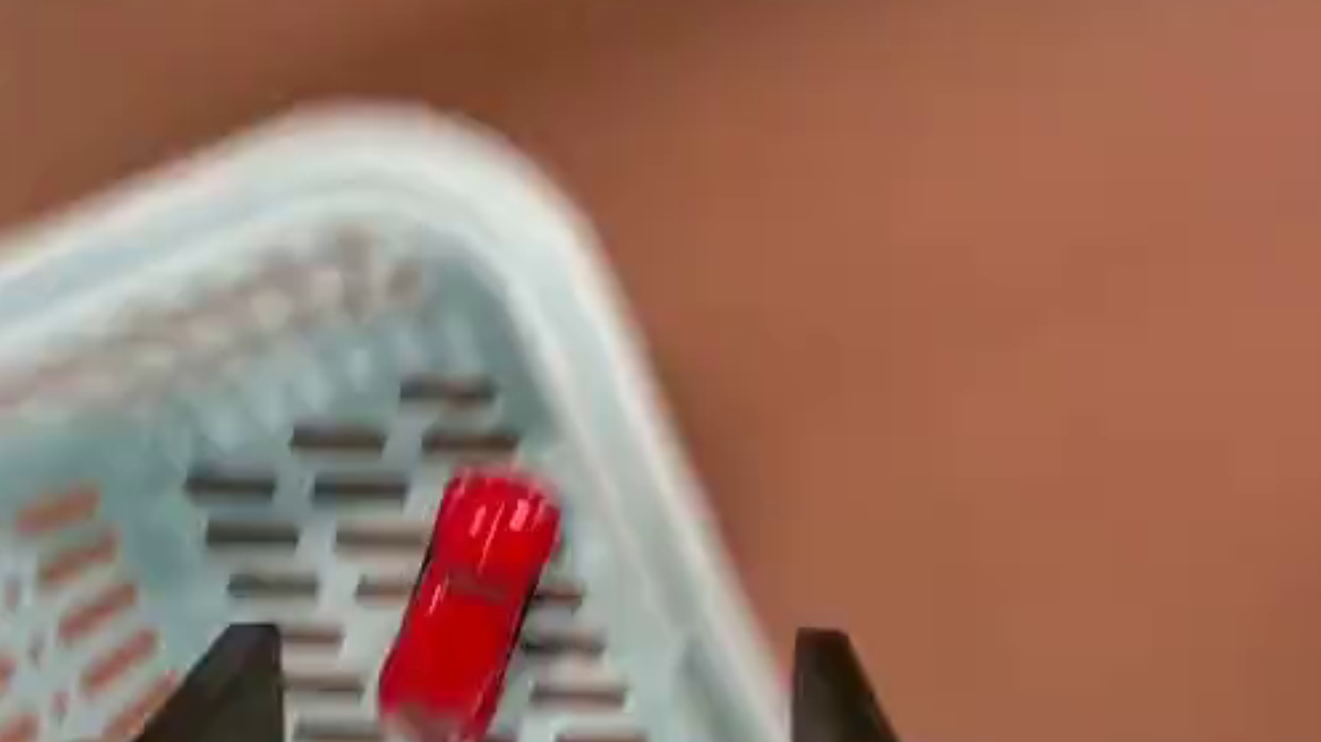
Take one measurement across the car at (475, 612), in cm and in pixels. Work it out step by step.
Actual span ≈ 4.3 cm
Edge pixels: (411, 590), (522, 629)
Span in pixels = √((522 - 411)² + (629 - 590)²) = 118 px
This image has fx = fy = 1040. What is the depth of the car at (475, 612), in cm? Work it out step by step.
Depth = focal length · actual span / span in pixels = 1040 · 4.3 / 118 = 37.9 cm
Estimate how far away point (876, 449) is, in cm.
41.1
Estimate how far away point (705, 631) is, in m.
0.231
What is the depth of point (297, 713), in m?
0.411
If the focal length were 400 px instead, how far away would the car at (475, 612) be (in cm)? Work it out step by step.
Depth = focal length · actual span / span in pixels = 400 · 4.3 / 118 = 14.6 cm
